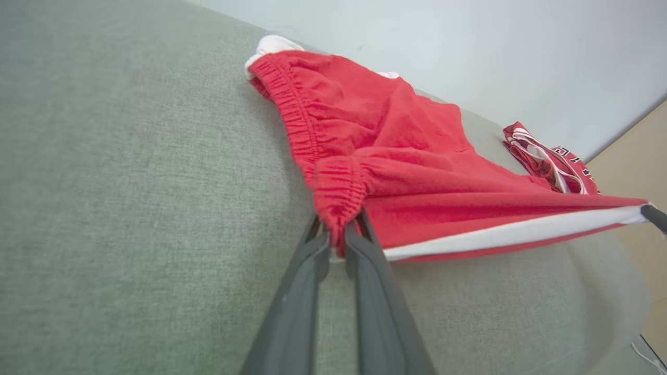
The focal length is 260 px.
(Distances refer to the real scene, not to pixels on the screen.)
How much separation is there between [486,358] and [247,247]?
15.1 centimetres

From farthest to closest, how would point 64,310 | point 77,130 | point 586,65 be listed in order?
point 586,65 → point 77,130 → point 64,310

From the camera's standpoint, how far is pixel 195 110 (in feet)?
0.535

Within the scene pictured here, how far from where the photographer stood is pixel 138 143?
133 mm

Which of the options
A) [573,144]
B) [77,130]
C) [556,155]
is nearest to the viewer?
[77,130]

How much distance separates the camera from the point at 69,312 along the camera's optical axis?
0.085 meters

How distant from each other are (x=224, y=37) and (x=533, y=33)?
786mm

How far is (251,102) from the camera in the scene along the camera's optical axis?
0.192m

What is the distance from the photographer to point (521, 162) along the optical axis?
0.390 m

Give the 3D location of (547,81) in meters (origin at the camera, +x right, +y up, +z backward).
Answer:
(0.674, 0.309, -0.760)

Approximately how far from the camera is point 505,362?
0.480 feet

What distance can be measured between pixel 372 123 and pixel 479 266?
0.447 feet

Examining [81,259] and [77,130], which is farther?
[77,130]

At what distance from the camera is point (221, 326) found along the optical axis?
10.2cm

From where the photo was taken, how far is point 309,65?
19.1 centimetres

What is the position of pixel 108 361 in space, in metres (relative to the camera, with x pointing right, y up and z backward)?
(-0.076, -0.062, -0.082)

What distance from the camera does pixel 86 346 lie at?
0.269 feet

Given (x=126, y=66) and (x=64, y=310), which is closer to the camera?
(x=64, y=310)

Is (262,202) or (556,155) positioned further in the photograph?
(556,155)

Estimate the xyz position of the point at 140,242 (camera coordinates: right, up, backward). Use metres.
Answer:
(-0.081, -0.027, -0.107)

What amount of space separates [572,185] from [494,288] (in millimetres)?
289

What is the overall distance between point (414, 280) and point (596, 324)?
200 mm

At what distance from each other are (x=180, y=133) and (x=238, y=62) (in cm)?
10.9
